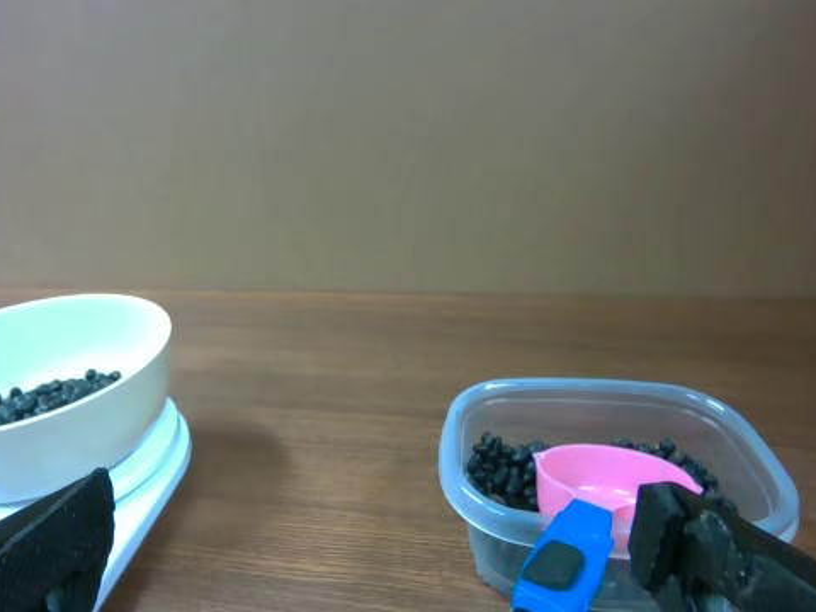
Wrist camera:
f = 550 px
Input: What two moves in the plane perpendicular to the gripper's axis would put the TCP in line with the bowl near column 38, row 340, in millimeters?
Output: Left 252 mm; down 118 mm
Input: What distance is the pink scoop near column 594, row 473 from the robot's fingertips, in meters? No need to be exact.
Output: 0.24 m
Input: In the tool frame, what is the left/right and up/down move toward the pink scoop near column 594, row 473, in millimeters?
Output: Right 114 mm; down 136 mm
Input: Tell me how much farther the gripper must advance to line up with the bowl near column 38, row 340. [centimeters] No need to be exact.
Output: 28 cm
